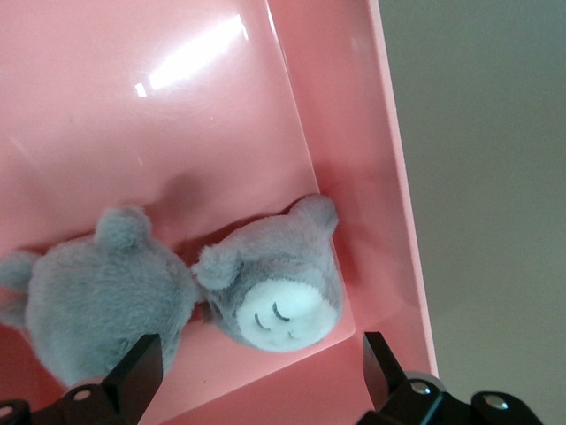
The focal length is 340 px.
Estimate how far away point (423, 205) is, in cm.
26.5
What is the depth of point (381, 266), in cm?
18.8
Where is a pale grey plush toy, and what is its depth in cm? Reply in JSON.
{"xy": [103, 289], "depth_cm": 16.8}
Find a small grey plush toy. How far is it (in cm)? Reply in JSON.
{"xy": [270, 279], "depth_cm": 17.1}
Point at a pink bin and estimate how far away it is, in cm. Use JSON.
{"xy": [203, 112], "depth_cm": 20.3}
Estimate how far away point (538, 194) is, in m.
0.293
